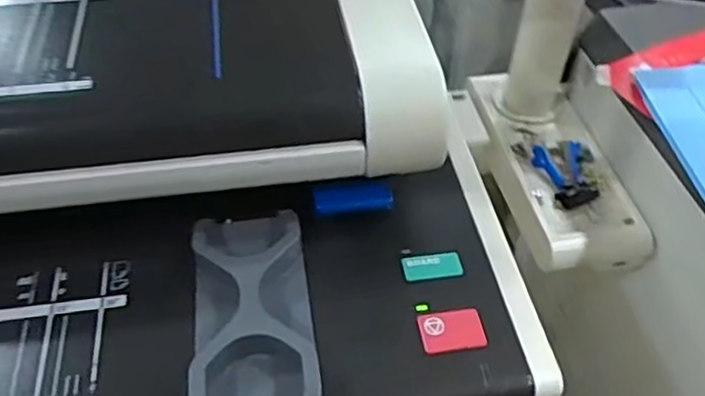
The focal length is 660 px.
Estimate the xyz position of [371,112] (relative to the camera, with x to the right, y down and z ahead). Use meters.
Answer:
(0.010, -0.044, 0.337)

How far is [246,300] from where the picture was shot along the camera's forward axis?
333 mm

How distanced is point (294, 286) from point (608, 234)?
0.413m

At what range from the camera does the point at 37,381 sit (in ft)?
1.094

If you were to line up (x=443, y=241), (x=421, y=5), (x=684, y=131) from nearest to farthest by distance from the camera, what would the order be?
(x=443, y=241), (x=684, y=131), (x=421, y=5)

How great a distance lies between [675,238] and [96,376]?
0.521m

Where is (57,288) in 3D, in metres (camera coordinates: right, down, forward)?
(-0.164, 0.050, 0.369)

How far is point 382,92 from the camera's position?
339 millimetres

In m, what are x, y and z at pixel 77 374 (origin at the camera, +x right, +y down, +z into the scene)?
(-0.139, 0.089, 0.334)

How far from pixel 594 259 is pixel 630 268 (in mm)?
35

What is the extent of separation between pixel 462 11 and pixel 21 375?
2.850 feet

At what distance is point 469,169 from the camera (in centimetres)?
43.0

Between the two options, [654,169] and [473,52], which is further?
[473,52]

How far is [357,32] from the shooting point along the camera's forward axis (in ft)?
1.215

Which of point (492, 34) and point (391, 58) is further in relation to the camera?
point (492, 34)

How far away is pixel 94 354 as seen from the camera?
34.1 centimetres

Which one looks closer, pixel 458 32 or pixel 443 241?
pixel 443 241

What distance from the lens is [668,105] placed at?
1.959 feet

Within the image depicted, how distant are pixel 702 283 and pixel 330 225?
0.397m

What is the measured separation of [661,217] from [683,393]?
17.4 cm

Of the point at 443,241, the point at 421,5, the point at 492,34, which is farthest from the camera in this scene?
the point at 421,5

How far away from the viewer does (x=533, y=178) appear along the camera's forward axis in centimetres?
70.9

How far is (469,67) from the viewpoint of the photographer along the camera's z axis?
1.034 meters
